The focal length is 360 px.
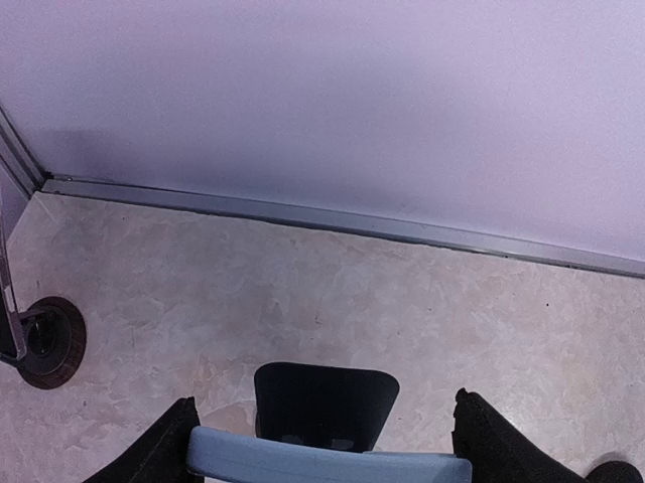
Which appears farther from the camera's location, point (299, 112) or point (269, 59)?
point (299, 112)

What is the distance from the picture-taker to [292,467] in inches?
2.66

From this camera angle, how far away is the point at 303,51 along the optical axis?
23.3 centimetres

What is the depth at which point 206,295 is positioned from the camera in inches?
12.11

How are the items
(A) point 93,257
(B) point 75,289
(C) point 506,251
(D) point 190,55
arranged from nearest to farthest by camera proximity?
(D) point 190,55 < (B) point 75,289 < (A) point 93,257 < (C) point 506,251

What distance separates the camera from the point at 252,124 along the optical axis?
0.976 ft

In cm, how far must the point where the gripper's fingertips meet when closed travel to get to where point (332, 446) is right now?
8.5

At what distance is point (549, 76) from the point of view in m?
0.212

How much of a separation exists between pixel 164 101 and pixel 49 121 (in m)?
0.170

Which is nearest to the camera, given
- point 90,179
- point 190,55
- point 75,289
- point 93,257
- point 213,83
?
point 190,55

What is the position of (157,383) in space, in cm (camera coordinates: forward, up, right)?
(26.1, -11.9, -13.9)

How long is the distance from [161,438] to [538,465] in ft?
0.272

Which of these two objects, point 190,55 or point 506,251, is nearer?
point 190,55

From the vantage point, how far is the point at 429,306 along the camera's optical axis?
31.6 centimetres

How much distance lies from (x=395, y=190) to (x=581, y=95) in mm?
200

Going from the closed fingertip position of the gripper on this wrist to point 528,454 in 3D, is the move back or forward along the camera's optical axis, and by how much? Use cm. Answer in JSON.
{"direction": "back", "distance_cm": 3.6}

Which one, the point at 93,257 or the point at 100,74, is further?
the point at 93,257

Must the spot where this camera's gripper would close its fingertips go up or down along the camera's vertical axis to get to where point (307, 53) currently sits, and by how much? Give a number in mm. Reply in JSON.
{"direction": "up", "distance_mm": 188}

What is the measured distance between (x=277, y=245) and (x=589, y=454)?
15.10 inches

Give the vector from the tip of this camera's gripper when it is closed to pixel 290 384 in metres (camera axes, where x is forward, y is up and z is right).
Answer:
(0.038, -0.006, -0.014)

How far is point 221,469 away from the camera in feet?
0.223

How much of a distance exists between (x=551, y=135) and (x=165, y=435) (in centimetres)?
33.1

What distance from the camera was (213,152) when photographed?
331 millimetres

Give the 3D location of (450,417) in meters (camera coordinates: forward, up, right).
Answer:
(0.263, -0.148, 0.107)

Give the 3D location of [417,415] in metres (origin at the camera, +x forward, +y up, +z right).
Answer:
(0.263, -0.143, 0.078)

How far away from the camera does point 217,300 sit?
0.306 metres

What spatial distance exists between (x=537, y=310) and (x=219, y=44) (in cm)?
38.2
